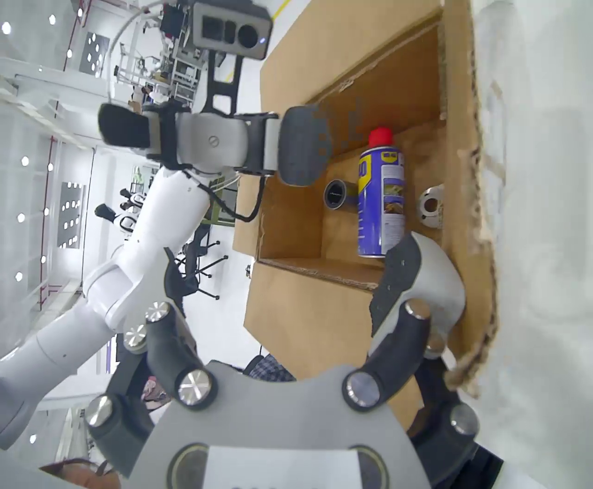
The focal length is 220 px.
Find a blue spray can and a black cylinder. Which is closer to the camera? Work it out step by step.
Blue spray can: at (381, 203), depth ≈ 30.8 cm
Black cylinder: at (335, 194), depth ≈ 38.2 cm
Comparison: 30.8 < 38.2
Closer: blue spray can
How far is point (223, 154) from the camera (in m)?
0.186
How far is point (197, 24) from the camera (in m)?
0.162
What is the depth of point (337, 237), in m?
0.451
